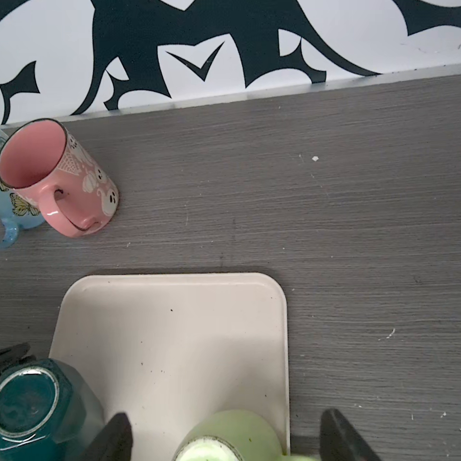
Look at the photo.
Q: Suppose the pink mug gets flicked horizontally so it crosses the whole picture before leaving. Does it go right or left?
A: Right.
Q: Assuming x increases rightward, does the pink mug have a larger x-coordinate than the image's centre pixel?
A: No.
